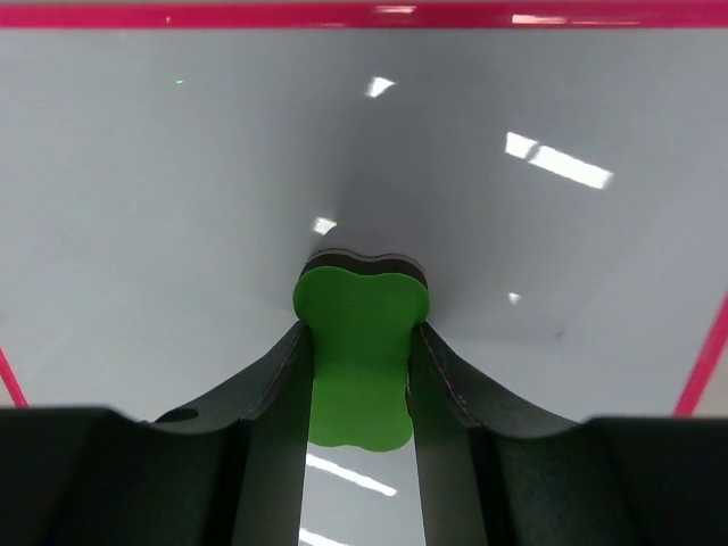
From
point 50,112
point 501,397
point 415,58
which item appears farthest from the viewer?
point 50,112

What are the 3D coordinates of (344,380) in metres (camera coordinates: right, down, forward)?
(-0.007, 0.033, 0.145)

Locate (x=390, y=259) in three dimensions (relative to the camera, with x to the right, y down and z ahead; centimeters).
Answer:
(0.8, -0.6, 14.2)

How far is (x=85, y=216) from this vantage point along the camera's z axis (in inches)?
6.05

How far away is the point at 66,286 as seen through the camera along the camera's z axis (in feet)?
0.56

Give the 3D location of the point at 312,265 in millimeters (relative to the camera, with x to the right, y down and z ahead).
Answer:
(-17, -4, 139)

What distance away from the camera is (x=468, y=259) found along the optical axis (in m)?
0.14

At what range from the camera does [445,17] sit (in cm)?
11.2

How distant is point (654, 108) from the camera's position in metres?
0.11

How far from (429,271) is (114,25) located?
116mm

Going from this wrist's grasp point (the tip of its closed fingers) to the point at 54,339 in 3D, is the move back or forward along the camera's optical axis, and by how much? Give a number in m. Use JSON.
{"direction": "forward", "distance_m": 0.035}

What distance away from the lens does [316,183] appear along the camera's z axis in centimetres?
13.5

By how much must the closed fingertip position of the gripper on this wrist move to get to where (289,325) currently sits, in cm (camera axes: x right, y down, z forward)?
(-2.6, -0.1, 1.2)

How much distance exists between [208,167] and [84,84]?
0.141 ft

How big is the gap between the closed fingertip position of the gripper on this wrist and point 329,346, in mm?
13

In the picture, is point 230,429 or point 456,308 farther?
point 456,308

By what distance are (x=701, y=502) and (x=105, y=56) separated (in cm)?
16.0

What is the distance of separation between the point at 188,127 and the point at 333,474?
0.15 m

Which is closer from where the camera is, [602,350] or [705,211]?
[705,211]

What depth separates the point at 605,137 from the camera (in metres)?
0.12

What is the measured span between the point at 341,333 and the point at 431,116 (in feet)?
0.23

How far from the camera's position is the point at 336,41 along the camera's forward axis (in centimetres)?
11.7

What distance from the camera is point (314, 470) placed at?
19.8cm

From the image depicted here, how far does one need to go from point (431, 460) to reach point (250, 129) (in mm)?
102

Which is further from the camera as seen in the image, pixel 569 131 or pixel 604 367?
pixel 604 367

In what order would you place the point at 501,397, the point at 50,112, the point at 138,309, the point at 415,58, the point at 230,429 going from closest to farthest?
the point at 230,429 → the point at 501,397 → the point at 415,58 → the point at 50,112 → the point at 138,309

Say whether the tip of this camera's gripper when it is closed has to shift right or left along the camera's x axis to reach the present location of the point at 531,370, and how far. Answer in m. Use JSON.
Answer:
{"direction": "right", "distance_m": 0.060}
